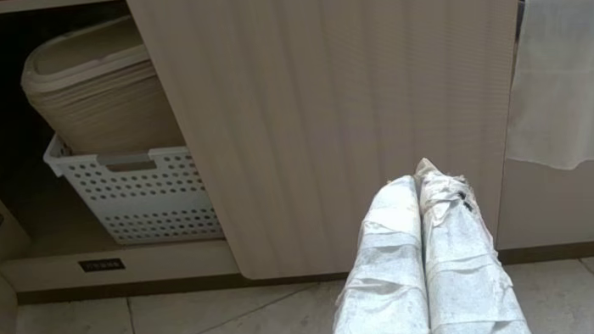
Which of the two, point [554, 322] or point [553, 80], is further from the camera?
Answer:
point [554, 322]
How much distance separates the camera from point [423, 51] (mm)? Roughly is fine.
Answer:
613
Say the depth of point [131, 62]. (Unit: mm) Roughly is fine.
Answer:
786
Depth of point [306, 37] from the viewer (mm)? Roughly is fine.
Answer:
615
